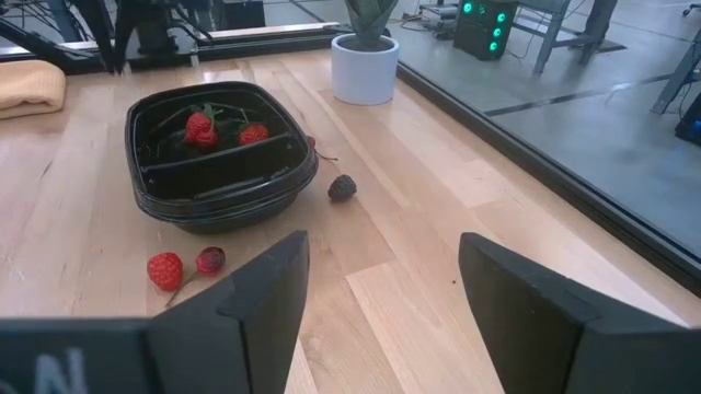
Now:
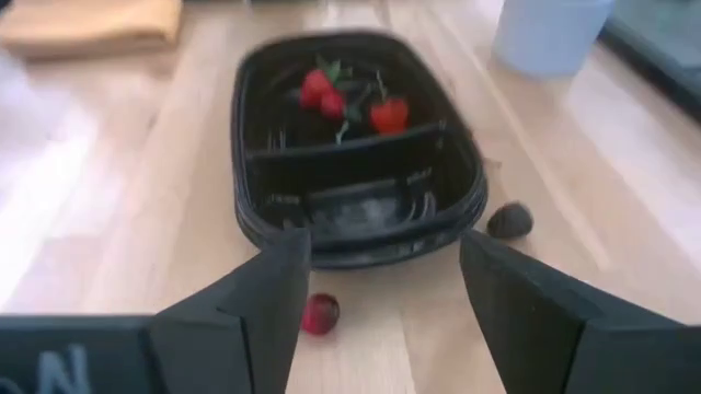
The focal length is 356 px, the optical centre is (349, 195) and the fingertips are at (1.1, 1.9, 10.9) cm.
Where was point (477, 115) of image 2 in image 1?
[321, 133]
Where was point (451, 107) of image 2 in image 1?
[297, 126]
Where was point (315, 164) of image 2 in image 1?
[198, 170]
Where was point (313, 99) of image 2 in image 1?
[194, 133]
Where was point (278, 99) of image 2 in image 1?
[165, 136]
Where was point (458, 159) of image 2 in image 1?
[299, 150]
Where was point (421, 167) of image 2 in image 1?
[280, 168]
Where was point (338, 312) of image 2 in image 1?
[224, 256]
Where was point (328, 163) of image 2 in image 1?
[207, 168]
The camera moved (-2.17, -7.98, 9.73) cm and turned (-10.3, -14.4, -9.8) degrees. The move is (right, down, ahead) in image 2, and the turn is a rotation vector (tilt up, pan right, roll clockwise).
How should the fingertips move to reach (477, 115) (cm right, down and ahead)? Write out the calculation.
Match in image 1: (321, 133)
Lens distortion: small
Without the rotation = (321, 133) rotated by (10.3, 14.4, 9.8) degrees = (429, 66)
Parallax in y = 66 - 115 = -49 px
Pixels from centre = 66 - 195 = -129 px
Depth = (focal length · move down - pixels from centre · move ahead) / parallax = (356 · (-7.98) - (-129) · 9.73) / (-49) = (-2840.88 - (-1255.17)) / (-49) = -1585.71 / (-49) = 32.4 cm
Right of the camera = (x - centre x) · depth / focal length = (477 - 349) · 32.4 / 356 = 11.6 cm
Down from the camera = (y - centre y) · depth / focal length = (115 - 195) · 32.4 / 356 = -7.3 cm
From the fingertips = (right, down, depth) - fingertips = (11.6, -7.3, 32.4) - (1.1, 1.9, 10.9) = (10.5, -9.2, 21.5) cm
Between the fingers? no
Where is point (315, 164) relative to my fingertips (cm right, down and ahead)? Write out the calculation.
Match in image 1: (198, 170)
Lens distortion: small
Without the rotation = (198, 170) rotated by (10.3, 14.4, 9.8) degrees = (303, 91)
Parallax in y = 91 - 164 = -73 px
Pixels from centre = 91 - 195 = -104 px
Depth = (focal length · move down - pixels from centre · move ahead) / parallax = (356 · (-7.98) - (-104) · 9.73) / (-73) = (-2840.88 - (-1011.92)) / (-73) = -1828.96 / (-73) = 25.1 cm
Right of the camera = (x - centre x) · depth / focal length = (315 - 349) · 25.1 / 356 = -2.4 cm
Down from the camera = (y - centre y) · depth / focal length = (164 - 195) · 25.1 / 356 = -2.2 cm
From the fingertips = (right, down, depth) - fingertips = (-2.4, -2.2, 25.1) - (1.1, 1.9, 10.9) = (-3.5, -4.1, 14.2) cm
Between the fingers? no
